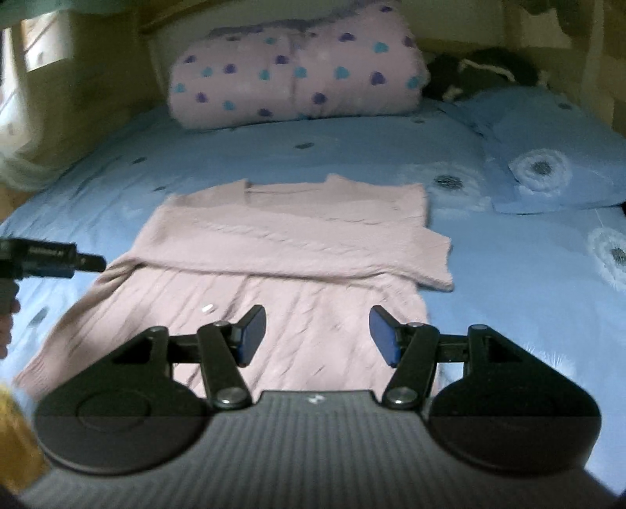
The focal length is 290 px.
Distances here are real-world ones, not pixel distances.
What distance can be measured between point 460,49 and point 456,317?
4.111ft

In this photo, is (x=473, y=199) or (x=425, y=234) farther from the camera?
(x=473, y=199)

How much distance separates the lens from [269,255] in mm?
333

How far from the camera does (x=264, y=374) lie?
22.2 centimetres

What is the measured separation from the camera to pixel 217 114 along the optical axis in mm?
862

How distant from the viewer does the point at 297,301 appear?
0.937 feet

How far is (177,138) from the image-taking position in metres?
0.959

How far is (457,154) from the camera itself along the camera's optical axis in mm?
537

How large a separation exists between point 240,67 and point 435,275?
0.844 m

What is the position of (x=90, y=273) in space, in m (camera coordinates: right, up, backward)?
(-0.370, -0.048, -0.366)

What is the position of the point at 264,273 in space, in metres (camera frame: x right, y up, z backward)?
(-0.060, -0.033, -0.321)

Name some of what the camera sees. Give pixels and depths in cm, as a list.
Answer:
- blue pillow (548, 149): 37.2 cm

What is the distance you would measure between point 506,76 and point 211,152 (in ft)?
3.459

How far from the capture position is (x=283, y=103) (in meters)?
0.808

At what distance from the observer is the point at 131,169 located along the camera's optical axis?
2.508ft

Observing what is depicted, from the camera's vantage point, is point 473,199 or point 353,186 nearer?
point 473,199

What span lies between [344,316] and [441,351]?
0.181 m

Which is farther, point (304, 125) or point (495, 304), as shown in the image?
point (304, 125)
